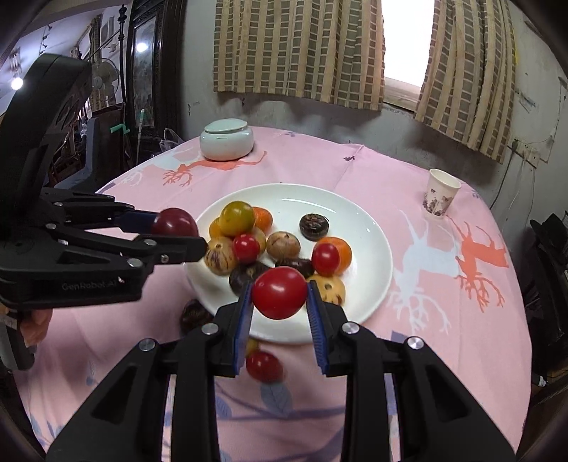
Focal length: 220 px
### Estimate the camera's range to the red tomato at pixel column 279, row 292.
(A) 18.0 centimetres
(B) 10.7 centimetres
B

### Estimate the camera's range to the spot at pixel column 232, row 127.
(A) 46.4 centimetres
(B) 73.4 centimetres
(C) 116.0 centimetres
A

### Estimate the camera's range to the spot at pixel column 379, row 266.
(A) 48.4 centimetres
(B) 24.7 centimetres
B

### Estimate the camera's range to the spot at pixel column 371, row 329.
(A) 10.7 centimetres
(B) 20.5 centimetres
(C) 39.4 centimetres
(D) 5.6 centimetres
B

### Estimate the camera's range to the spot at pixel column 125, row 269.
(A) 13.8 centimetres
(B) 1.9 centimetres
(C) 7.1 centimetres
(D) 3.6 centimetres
C

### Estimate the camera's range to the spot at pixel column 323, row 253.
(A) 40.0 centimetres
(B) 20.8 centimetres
B

